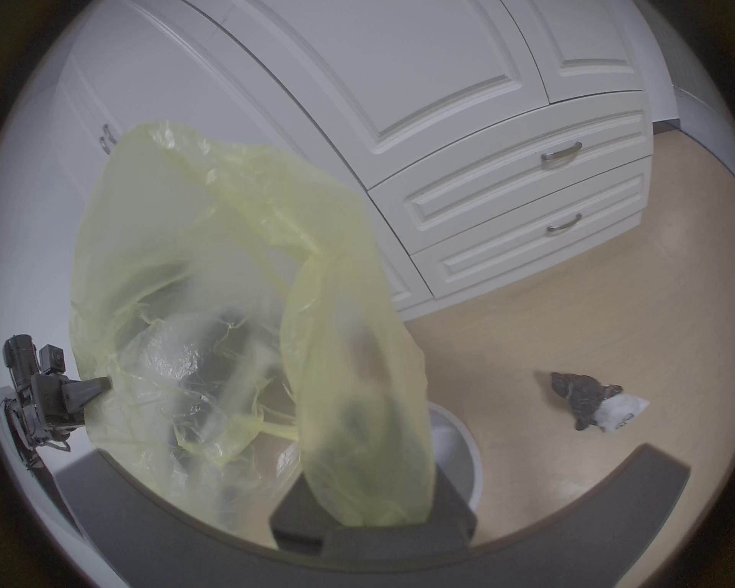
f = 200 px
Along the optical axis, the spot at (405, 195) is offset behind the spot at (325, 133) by 3.2 inches.
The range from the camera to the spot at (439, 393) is 18.8 inches.
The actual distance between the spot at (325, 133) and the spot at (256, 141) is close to 5.3 inches.
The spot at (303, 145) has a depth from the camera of 11.3 inches.
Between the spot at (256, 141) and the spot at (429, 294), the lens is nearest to the spot at (256, 141).
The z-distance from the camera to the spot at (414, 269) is 19.6 inches.
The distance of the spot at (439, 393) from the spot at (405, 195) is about 19.2 inches.
